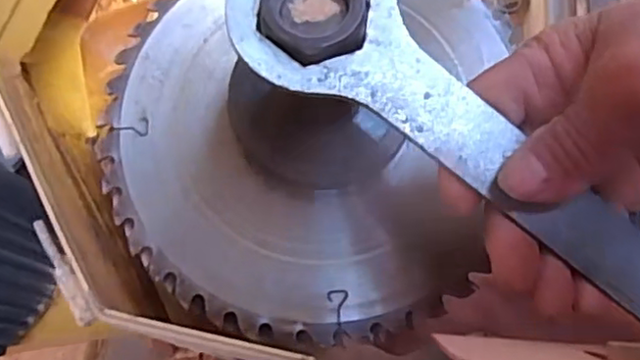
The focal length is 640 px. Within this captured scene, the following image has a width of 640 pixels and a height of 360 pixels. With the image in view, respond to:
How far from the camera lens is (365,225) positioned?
341mm

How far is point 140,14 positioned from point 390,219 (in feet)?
0.77

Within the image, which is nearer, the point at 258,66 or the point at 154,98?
the point at 258,66

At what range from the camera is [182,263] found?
33.7cm

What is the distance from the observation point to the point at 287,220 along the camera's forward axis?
34.2 cm

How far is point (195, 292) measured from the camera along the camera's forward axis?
1.093ft

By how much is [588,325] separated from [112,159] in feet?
0.83

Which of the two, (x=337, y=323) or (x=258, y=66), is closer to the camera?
(x=258, y=66)

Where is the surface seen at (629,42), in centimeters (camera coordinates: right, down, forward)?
(10.6, -4.7, 21.1)

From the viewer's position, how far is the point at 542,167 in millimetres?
229

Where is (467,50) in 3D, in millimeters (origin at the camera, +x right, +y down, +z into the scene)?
(86, -75, 366)

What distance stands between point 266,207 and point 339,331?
7.5 cm

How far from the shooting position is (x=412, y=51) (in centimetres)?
25.3

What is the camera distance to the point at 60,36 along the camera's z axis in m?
0.43

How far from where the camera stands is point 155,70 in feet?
1.22

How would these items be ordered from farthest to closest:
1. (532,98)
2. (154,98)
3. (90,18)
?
(90,18)
(154,98)
(532,98)

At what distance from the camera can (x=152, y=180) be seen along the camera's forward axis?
1.149 feet

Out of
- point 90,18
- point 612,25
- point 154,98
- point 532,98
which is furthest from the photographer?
point 90,18

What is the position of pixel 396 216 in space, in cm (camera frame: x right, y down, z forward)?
(4.1, 1.9, 34.3)

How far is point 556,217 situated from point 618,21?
7.5 centimetres

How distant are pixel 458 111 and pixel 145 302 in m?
0.20

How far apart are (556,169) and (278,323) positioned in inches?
6.48

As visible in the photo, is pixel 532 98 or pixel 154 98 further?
pixel 154 98
